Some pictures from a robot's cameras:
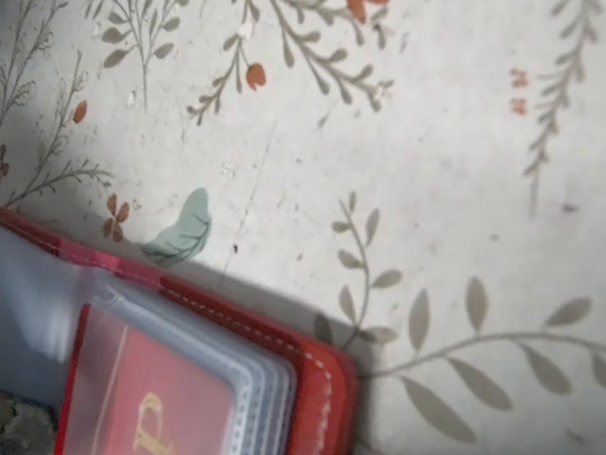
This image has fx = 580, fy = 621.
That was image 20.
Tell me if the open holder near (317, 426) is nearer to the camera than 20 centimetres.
yes
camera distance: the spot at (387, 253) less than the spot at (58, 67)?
yes
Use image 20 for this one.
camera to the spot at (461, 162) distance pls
8.8 centimetres
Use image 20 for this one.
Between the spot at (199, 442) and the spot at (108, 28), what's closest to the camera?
the spot at (199, 442)
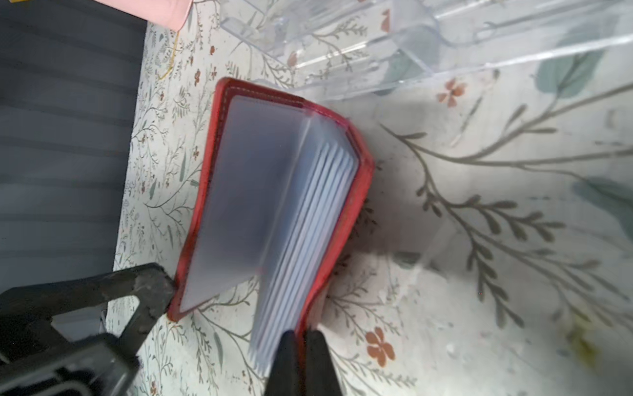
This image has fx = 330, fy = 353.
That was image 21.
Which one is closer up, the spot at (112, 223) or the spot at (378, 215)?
the spot at (378, 215)
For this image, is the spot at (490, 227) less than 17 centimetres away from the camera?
yes
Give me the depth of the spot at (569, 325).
9.8 centimetres
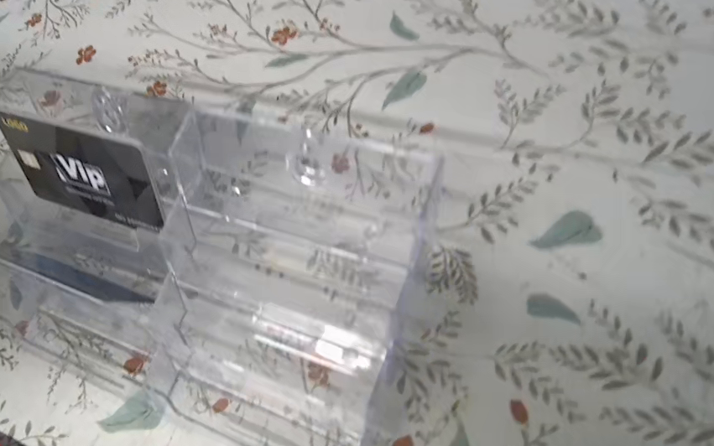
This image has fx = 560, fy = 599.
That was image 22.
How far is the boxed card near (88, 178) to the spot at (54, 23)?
23.8 centimetres
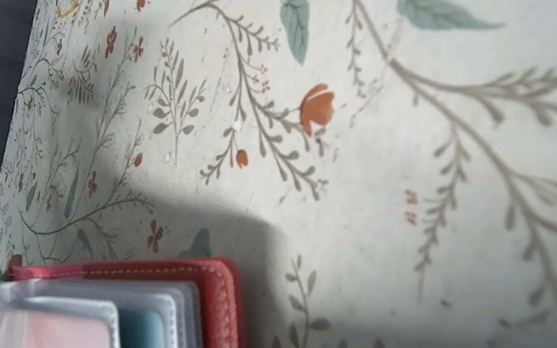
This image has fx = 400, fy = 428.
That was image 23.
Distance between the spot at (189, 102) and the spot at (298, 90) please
5.7 centimetres
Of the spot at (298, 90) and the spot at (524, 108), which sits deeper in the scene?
the spot at (298, 90)
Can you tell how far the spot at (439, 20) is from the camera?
8.1 centimetres
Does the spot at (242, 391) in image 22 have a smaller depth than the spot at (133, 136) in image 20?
no
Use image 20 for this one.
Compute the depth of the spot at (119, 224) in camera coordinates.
15.1 centimetres
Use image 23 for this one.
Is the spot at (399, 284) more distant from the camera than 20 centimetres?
no
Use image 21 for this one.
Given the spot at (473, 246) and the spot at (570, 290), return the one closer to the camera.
the spot at (570, 290)
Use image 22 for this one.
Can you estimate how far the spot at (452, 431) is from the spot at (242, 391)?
9.7 centimetres
